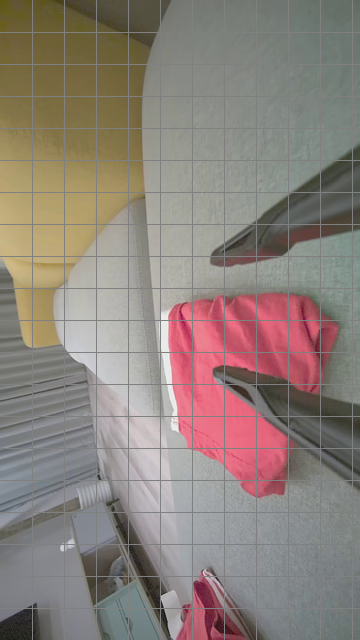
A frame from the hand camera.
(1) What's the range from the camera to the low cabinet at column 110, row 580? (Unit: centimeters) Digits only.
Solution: 199.1
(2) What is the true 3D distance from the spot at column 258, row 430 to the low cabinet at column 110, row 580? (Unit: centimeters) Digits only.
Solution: 290.4
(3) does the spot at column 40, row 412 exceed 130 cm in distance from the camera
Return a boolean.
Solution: true
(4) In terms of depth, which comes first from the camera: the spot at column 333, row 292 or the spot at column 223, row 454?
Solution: spot at column 333, row 292
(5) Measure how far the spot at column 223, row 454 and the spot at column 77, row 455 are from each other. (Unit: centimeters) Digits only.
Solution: 404.2
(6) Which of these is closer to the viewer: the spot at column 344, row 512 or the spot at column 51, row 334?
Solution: spot at column 344, row 512
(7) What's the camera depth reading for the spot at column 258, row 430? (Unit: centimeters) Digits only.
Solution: 18.6
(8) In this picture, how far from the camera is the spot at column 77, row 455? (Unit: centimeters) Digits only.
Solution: 341.3
